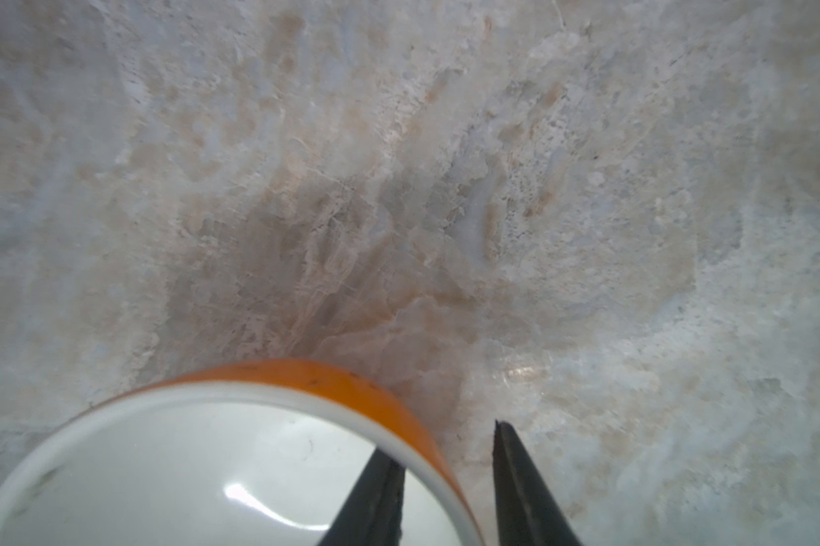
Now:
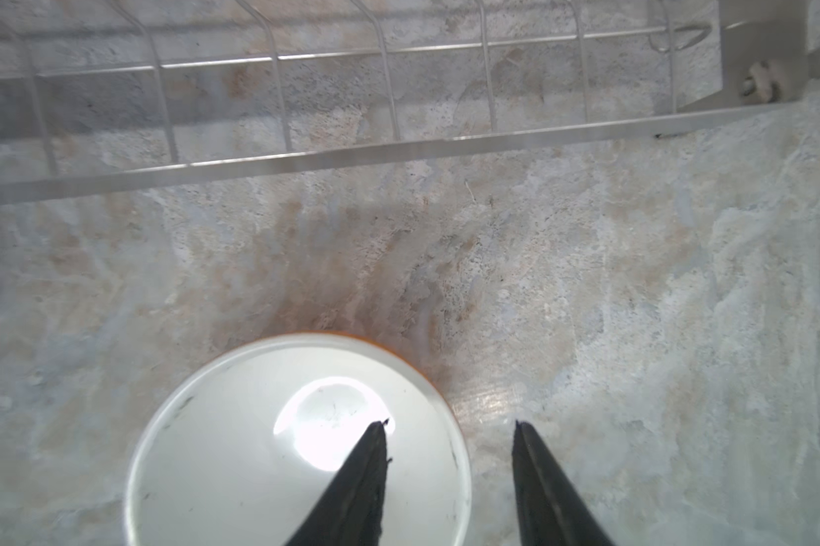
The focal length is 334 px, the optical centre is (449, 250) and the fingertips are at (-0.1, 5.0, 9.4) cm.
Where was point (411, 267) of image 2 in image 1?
[462, 130]
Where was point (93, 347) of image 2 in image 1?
[25, 221]
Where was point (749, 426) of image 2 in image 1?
out of view
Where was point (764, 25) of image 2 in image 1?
out of view
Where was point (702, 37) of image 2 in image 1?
out of view
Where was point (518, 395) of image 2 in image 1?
[605, 330]
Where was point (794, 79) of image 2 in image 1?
out of view
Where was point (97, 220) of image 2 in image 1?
[13, 32]
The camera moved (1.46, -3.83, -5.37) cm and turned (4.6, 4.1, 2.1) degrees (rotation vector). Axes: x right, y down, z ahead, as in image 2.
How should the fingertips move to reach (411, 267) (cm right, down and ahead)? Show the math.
In image 1: (462, 130)
Lens distortion: small
With the camera's turn undone = (462, 130) rotated by (-4.6, -4.1, -2.1) degrees = (434, 160)
Shift in y = 160 - 267 = -107 px
Pixels from centre = 160 - 250 = -90 px
Depth = (focal length × move down - pixels from centre × move ahead) / shift = (334 × (-3.83) - (-90) × (-5.37)) / (-107) = (-1279.22 - 483.3) / (-107) = -1762.52 / (-107) = 16.5 cm
Right of the camera = (x - centre x) × depth / focal length = (411 - 449) × 16.5 / 334 = -1.9 cm
Down from the camera = (y - centre y) × depth / focal length = (267 - 250) × 16.5 / 334 = 0.8 cm
From the fingertips = (right, down, depth) - fingertips = (-1.9, 0.8, 16.5) - (-0.1, 5.0, 9.4) = (-1.8, -4.2, 7.1) cm
Between the fingers? no
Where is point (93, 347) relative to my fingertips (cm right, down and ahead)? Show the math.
In image 1: (25, 221)
Lens distortion: small
With the camera's turn undone = (25, 221) rotated by (-4.6, -4.1, -2.1) degrees = (-43, 264)
Shift in x = -43 - 93 = -136 px
Pixels from centre = -43 - 449 = -492 px
Depth = (focal length × move right - pixels from centre × move ahead) / shift = (334 × 1.46 - (-492) × (-5.37)) / (-136) = (487.64 - 2642.04) / (-136) = -2154.4 / (-136) = 15.8 cm
Right of the camera ≈ -16.9 cm
Down from the camera ≈ 4.4 cm
From the fingertips = (right, down, depth) - fingertips = (-16.9, 4.4, 15.8) - (-0.1, 5.0, 9.4) = (-16.8, -0.6, 6.4) cm
Between the fingers? no
